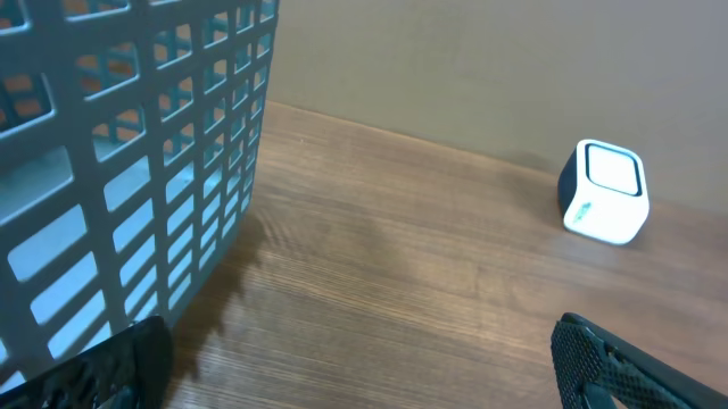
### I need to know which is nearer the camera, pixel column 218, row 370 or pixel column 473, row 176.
pixel column 218, row 370

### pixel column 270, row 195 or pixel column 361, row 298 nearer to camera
pixel column 361, row 298

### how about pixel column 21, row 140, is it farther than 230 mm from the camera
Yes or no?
no

